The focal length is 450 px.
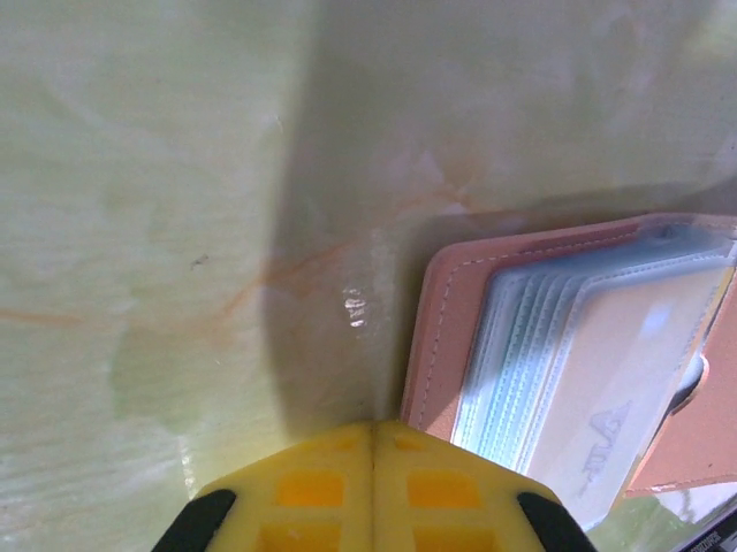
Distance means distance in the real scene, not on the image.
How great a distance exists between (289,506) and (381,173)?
49mm

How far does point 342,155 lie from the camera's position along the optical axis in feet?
0.210

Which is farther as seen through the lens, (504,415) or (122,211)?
(504,415)

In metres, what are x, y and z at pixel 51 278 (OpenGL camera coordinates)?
(-0.037, 0.000, -0.052)

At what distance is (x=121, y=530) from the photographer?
0.073 metres

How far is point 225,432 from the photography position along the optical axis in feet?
0.246

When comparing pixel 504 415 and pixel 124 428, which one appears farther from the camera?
pixel 504 415

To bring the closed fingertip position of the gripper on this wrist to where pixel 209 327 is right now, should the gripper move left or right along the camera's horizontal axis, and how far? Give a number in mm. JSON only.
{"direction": "left", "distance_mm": 24}

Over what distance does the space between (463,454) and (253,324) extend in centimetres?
4.1

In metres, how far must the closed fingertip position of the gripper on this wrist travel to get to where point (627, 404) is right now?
0.064

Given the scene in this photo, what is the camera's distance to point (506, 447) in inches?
3.86

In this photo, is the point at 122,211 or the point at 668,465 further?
the point at 668,465

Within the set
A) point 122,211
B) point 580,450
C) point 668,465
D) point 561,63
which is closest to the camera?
point 122,211

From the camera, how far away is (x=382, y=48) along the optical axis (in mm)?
60

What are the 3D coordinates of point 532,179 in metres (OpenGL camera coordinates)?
(0.031, 0.018, -0.085)

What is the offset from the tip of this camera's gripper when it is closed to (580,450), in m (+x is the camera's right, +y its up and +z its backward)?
(0.052, -0.014, -0.017)

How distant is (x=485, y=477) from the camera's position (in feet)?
0.224

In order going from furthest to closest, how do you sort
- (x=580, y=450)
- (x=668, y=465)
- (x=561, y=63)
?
(x=668, y=465) > (x=580, y=450) > (x=561, y=63)

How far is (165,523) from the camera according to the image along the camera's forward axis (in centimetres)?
7.7

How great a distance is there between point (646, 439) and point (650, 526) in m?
0.187

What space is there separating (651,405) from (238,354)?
0.107m

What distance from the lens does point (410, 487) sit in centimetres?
6.8

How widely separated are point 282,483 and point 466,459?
0.030m

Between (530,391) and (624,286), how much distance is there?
2.7cm

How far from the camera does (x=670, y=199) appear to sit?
0.371ft

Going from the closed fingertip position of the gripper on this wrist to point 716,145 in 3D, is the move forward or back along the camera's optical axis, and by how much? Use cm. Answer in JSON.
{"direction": "forward", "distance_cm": 1.8}

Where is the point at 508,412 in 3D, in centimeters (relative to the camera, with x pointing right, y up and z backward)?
(2.9, -2.8, -9.4)
